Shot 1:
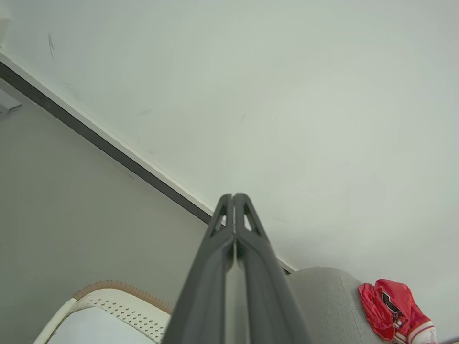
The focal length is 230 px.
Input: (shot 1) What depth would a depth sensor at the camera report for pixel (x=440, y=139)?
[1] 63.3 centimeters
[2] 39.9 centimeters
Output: [1]
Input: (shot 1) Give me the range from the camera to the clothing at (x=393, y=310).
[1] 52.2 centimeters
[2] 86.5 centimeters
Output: [1]
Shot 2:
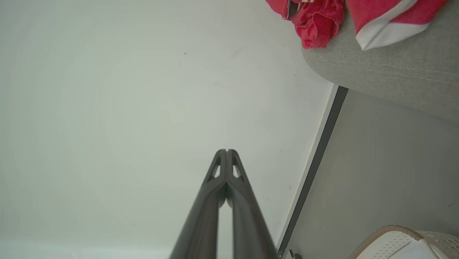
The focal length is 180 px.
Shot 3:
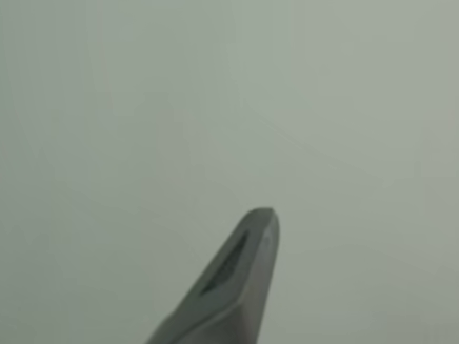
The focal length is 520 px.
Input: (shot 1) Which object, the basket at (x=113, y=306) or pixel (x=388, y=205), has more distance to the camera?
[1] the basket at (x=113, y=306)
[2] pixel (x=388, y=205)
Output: [2]
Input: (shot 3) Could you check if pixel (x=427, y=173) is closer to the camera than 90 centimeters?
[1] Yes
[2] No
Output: [1]
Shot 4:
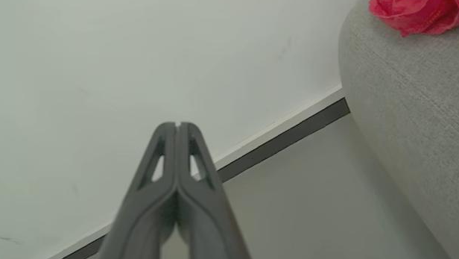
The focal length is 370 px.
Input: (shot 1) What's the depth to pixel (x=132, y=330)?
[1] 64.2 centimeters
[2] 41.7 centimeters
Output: [2]
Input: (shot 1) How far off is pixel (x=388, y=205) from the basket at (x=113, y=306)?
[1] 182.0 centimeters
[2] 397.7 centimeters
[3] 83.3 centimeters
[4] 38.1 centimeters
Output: [3]
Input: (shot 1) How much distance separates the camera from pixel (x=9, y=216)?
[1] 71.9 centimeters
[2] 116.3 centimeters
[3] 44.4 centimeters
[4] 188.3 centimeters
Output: [3]
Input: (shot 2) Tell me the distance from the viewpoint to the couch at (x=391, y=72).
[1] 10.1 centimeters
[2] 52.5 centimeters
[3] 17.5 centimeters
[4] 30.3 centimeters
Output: [3]
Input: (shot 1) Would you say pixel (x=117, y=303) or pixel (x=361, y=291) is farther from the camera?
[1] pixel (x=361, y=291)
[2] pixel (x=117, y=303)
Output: [1]
